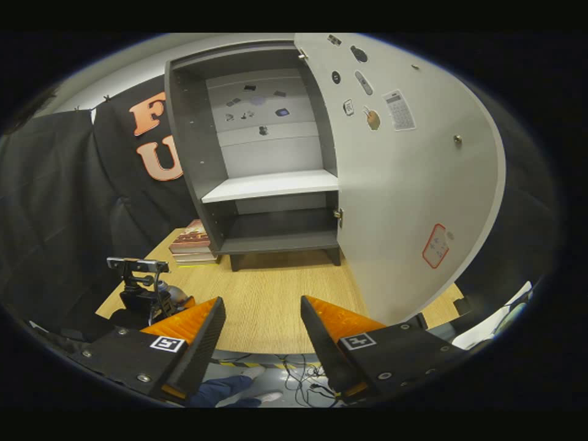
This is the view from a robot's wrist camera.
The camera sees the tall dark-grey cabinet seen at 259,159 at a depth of 84.3 cm.
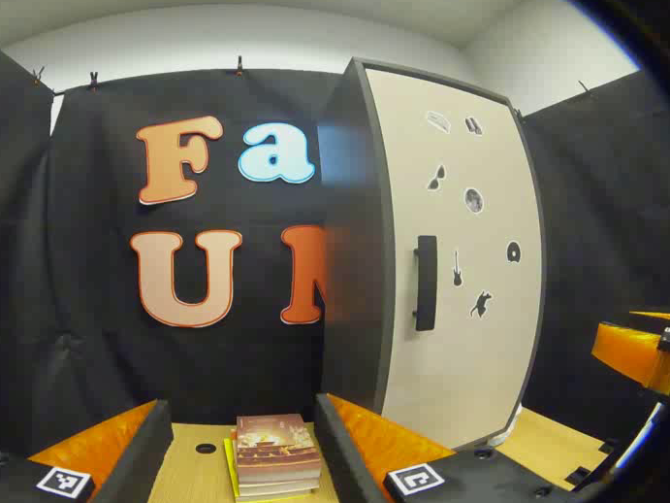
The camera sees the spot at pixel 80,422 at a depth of 58.6 cm.
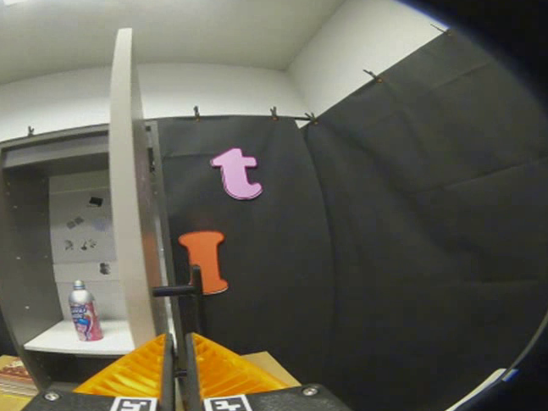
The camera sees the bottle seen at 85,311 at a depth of 51.4 cm.
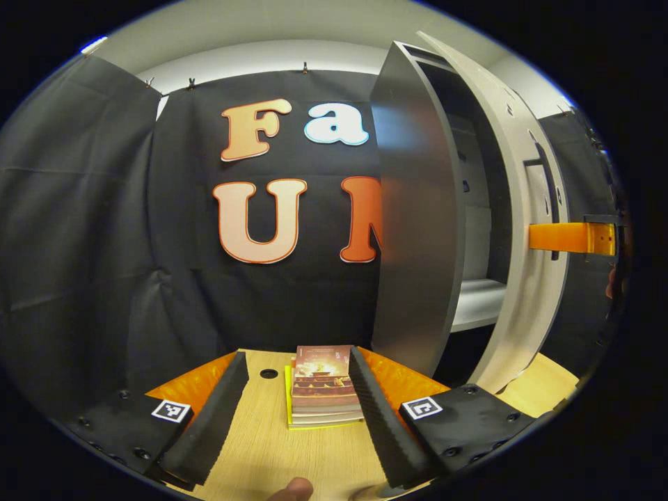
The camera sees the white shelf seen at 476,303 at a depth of 37.4 cm.
